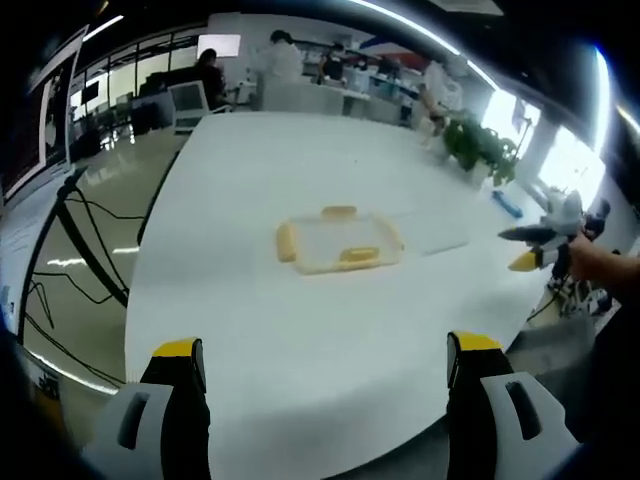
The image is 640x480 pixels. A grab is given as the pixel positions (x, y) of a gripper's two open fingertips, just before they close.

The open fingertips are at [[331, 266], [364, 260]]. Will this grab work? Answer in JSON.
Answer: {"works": false, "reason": "finger_hits_object"}

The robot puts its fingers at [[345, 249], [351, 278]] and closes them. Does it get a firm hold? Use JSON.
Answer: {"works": true}

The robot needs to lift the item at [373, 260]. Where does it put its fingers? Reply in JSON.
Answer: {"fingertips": [[331, 264], [379, 258]]}

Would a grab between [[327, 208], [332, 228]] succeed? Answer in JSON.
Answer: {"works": true}

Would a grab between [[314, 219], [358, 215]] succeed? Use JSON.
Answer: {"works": true}

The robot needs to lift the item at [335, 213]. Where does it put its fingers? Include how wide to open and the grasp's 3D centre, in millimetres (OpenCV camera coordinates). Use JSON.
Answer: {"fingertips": [[317, 218], [357, 217]], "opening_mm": 75, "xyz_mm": [20, -38, 363]}

